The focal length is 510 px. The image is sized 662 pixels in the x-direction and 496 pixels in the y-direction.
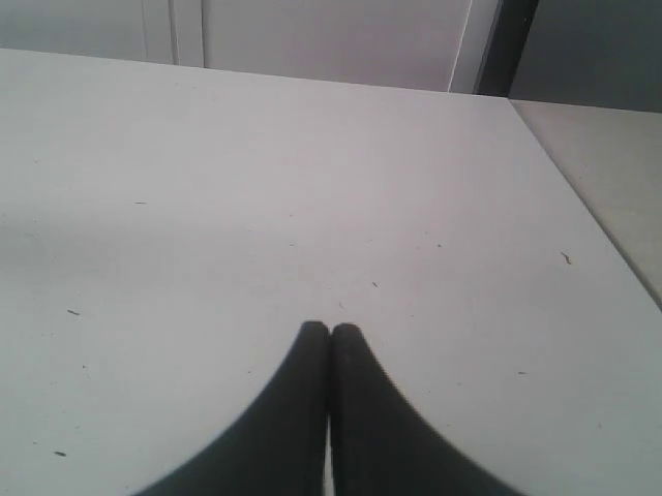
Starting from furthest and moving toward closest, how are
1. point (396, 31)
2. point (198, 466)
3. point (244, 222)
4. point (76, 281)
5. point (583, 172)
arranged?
1. point (396, 31)
2. point (583, 172)
3. point (244, 222)
4. point (76, 281)
5. point (198, 466)

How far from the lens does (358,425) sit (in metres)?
0.076

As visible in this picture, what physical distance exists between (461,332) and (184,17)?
0.658m

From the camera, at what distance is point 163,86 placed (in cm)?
63.5

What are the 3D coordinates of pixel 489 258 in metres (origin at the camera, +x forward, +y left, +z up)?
(0.406, -0.127, -0.028)

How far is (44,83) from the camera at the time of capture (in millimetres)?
611

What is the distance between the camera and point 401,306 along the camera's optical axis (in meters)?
0.354

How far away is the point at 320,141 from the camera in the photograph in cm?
54.8

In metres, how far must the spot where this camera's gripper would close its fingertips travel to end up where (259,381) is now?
0.189

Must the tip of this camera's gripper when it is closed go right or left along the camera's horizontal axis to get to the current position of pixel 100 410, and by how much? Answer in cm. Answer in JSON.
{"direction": "left", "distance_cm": 12.1}

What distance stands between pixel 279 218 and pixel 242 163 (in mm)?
98

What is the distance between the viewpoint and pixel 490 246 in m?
0.419

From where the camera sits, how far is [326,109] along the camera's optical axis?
61.9 centimetres

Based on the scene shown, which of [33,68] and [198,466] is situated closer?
[198,466]

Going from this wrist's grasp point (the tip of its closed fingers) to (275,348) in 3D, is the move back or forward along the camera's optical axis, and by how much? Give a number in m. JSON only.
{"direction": "forward", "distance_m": 0.195}

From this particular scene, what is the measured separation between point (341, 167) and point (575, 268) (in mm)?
226

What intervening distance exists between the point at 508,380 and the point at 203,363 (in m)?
0.183

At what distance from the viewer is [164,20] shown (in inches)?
30.59

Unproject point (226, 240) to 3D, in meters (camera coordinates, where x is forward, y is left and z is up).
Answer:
(0.399, 0.081, -0.013)

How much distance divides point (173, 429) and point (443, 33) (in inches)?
27.34

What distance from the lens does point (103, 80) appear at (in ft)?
2.083

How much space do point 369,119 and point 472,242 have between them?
0.793ft

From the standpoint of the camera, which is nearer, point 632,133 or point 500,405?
point 500,405

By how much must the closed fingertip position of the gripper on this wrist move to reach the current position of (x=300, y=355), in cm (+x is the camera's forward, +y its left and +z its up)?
(-2.2, 0.5, 0.6)

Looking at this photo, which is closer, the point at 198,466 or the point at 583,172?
the point at 198,466

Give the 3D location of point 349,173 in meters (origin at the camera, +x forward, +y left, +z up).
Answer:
(0.498, -0.019, 0.050)

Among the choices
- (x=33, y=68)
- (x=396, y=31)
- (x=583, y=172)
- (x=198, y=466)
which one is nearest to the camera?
(x=198, y=466)
